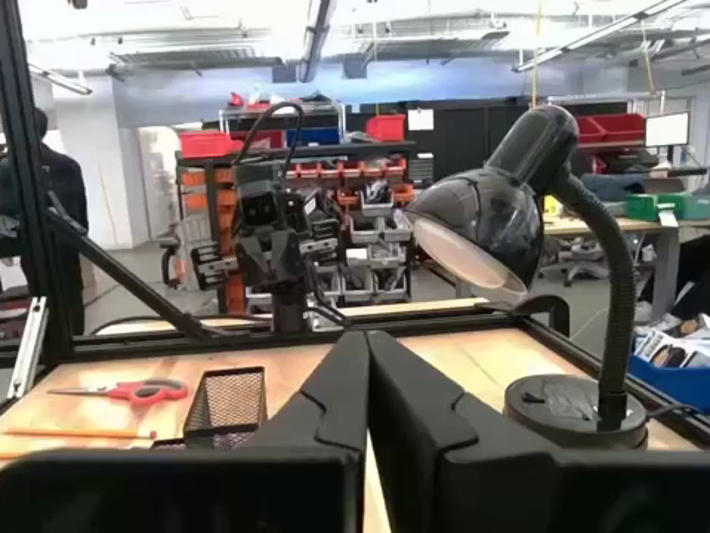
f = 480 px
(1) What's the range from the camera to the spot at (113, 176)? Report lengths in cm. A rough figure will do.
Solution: 456 cm
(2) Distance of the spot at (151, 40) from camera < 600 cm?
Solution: yep
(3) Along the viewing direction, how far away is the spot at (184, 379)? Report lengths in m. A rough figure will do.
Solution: 0.64 m
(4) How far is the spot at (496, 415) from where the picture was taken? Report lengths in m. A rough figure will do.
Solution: 0.07 m
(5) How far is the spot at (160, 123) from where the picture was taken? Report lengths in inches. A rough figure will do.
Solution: 185 in
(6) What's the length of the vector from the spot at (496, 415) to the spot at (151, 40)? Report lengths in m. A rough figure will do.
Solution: 5.13 m
